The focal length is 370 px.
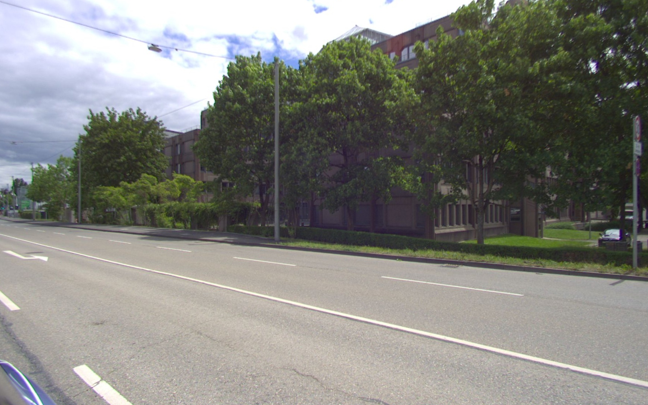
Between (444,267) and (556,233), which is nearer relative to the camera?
(444,267)

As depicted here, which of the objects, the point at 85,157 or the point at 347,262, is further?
the point at 85,157

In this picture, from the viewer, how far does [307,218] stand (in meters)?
36.1

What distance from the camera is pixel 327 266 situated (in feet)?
34.2

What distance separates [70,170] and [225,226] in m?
36.0

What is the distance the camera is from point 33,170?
59.1 m

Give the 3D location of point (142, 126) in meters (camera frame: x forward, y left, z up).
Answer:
(48.77, 23.48, 9.60)

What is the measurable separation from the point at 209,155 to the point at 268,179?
431 centimetres

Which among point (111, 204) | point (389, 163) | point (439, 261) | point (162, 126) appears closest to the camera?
point (439, 261)

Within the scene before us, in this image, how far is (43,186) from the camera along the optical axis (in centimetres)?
6144

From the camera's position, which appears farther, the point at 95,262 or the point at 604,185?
the point at 604,185

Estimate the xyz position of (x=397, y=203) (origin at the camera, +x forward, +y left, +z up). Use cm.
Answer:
(2950, -585, -12)

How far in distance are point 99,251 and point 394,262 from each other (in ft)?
38.6

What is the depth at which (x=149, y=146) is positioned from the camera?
4685cm

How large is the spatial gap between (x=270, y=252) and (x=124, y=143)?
42560 millimetres

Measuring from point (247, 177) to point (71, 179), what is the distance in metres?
49.6

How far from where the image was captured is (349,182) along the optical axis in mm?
21465

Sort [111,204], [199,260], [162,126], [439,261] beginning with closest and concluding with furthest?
1. [439,261]
2. [199,260]
3. [111,204]
4. [162,126]

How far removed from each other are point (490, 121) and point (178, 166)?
5291 centimetres

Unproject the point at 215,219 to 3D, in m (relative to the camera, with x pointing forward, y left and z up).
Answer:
(31.20, 9.00, -1.34)

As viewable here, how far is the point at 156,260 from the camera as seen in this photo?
1169 cm

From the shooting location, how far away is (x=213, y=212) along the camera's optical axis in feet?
99.6

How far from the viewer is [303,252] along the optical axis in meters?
14.6
